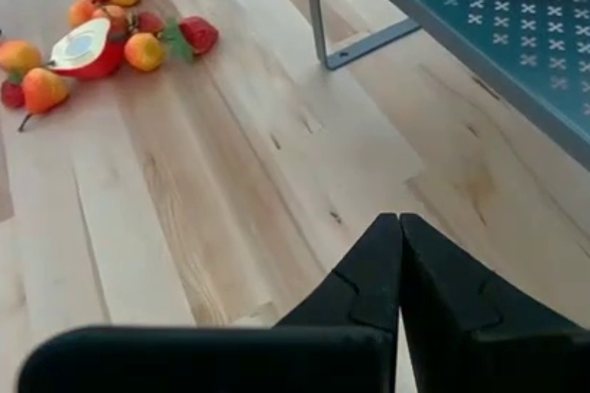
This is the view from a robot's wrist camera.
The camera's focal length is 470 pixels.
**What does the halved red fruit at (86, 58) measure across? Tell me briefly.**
To fit around the halved red fruit at (86, 58), the fingers should spread 4.9 centimeters.

